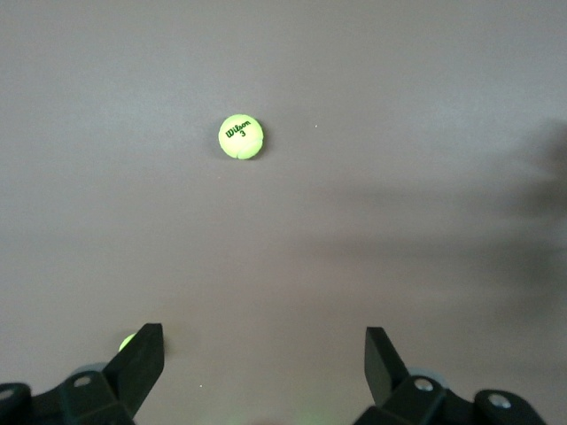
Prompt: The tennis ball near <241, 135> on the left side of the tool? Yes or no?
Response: Yes.

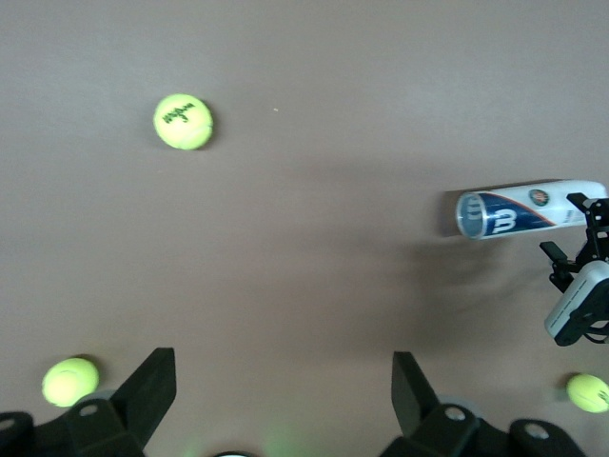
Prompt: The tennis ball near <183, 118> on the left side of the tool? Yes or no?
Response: Yes.

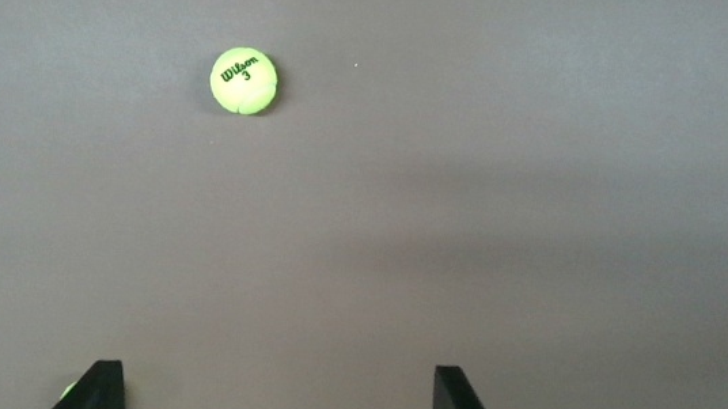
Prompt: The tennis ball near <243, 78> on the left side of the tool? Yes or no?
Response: Yes.

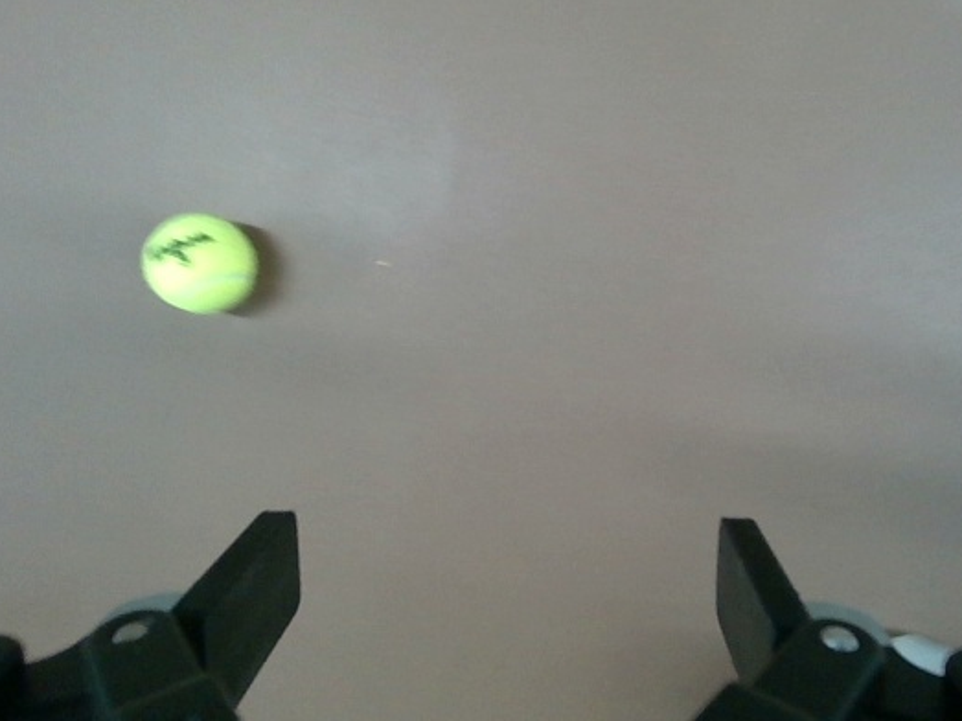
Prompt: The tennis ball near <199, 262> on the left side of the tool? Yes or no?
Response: Yes.

